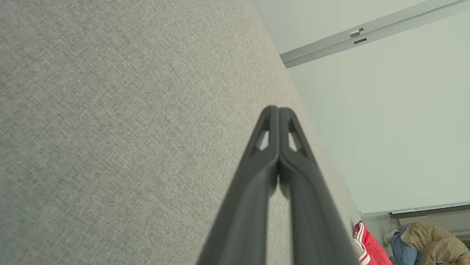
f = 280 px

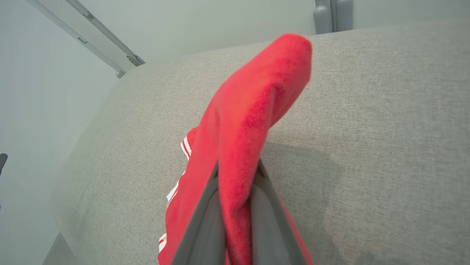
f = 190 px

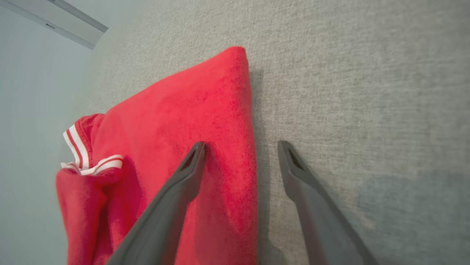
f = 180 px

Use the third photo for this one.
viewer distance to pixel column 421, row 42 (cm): 7.1
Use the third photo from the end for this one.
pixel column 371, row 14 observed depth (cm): 63.0
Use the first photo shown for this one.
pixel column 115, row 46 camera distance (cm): 17.5
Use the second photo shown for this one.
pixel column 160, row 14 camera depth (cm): 72.0
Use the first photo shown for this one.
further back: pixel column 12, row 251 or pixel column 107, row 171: pixel column 107, row 171
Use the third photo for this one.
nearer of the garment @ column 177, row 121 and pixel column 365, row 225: pixel column 365, row 225
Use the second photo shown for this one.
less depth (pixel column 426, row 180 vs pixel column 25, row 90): pixel column 426, row 180
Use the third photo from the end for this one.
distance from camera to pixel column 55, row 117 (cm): 14.5
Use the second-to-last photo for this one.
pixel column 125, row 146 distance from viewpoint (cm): 37.0
